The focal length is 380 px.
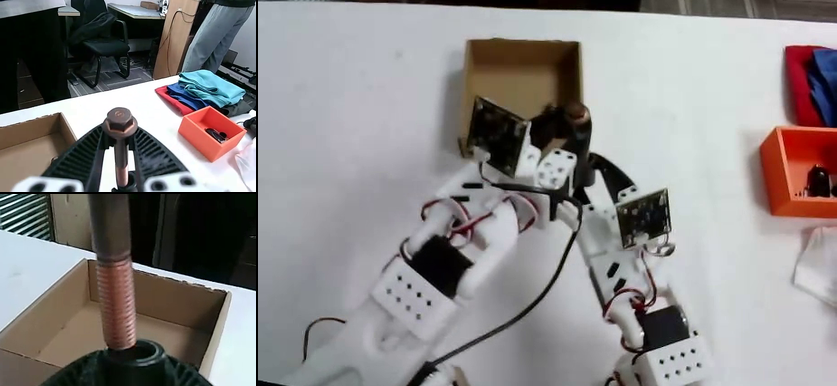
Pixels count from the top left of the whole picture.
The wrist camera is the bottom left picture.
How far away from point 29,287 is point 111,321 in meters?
0.346

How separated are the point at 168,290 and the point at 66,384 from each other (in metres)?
0.294

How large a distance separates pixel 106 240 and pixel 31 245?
0.460 meters

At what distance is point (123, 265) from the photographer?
10.9cm

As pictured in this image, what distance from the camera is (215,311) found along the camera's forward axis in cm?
39.0

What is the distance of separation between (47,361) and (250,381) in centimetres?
18.0

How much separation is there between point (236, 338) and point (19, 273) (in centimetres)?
26.6

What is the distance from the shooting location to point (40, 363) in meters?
0.279

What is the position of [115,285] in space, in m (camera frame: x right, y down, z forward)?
(-0.004, -0.001, 0.111)

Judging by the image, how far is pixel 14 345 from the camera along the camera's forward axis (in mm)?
314

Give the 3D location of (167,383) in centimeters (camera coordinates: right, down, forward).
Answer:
(1.3, 3.0, 12.2)

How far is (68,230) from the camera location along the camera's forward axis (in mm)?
1483

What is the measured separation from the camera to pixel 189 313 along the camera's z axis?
0.399 m

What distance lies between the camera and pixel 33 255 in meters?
0.518

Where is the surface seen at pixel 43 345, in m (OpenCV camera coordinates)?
(-0.078, 0.052, 0.353)

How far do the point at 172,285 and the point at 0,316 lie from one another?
178 millimetres

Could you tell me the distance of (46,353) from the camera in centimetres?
35.0

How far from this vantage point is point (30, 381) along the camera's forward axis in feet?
0.949
